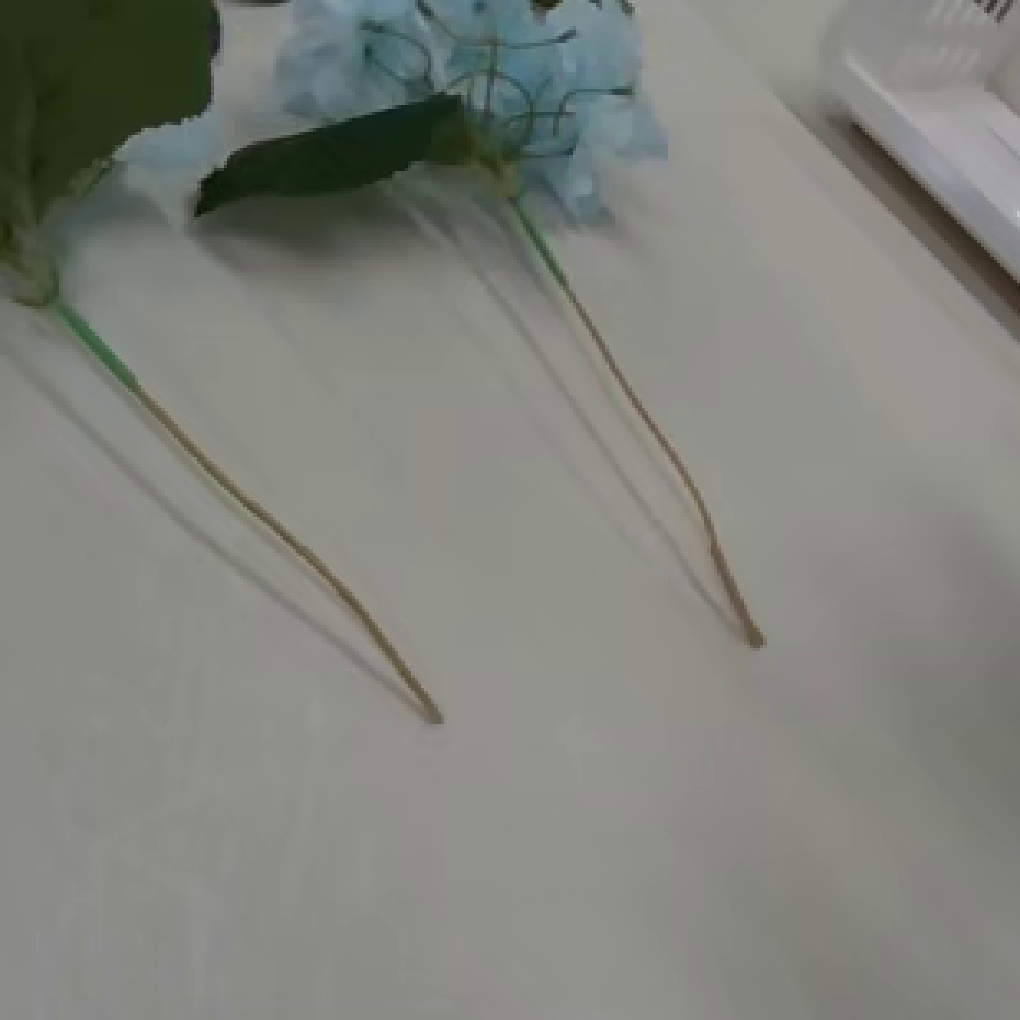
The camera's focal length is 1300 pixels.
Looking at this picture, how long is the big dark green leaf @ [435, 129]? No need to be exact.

Approx. 0.10m

